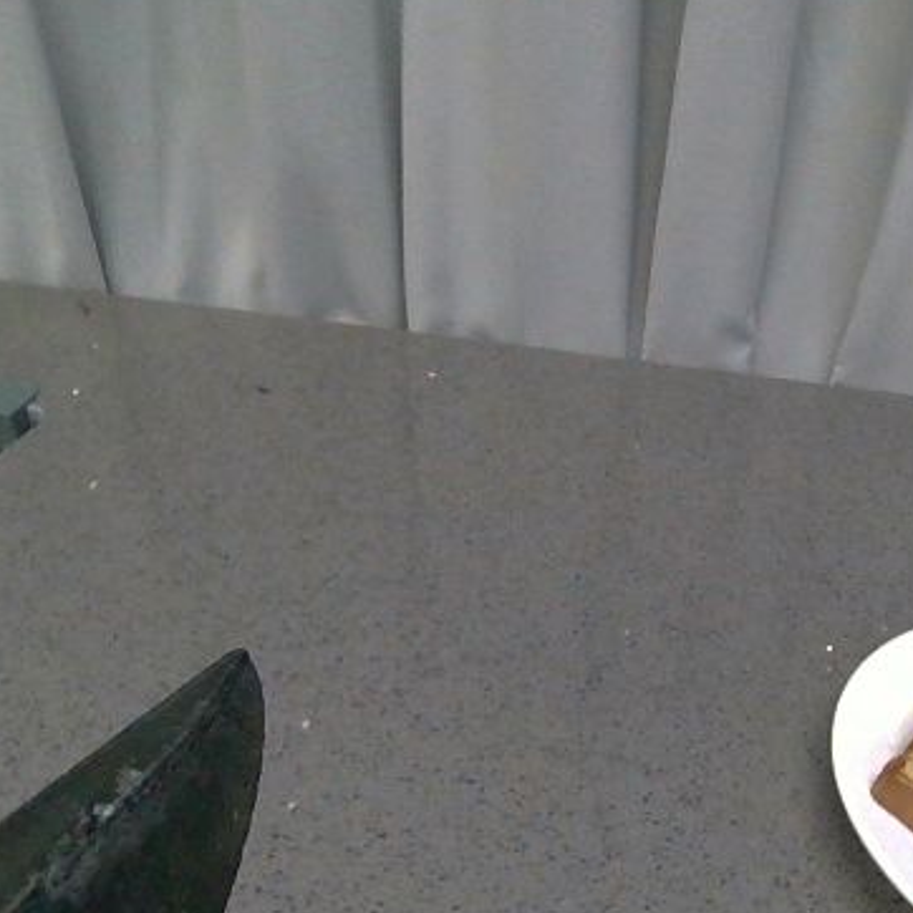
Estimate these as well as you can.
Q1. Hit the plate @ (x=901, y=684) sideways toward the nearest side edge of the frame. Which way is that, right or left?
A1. right

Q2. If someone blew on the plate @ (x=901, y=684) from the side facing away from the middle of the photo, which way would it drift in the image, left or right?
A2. left

